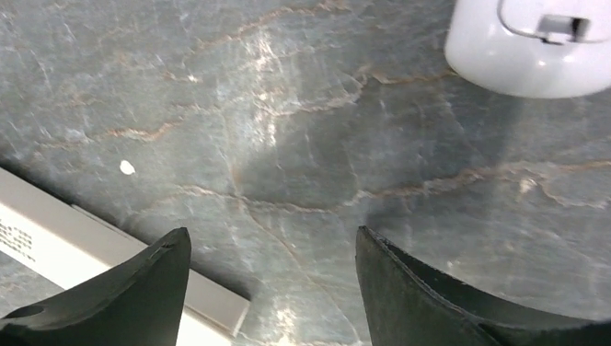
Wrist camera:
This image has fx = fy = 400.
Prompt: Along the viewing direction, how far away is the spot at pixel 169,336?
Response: 11.5 cm

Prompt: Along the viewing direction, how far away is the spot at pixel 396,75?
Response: 13.5 cm

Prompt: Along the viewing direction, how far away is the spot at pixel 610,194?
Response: 13.1 cm

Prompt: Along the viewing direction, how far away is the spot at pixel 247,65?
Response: 14.6 cm

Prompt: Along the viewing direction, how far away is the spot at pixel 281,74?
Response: 14.4 cm

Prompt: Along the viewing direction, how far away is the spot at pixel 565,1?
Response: 9.7 cm

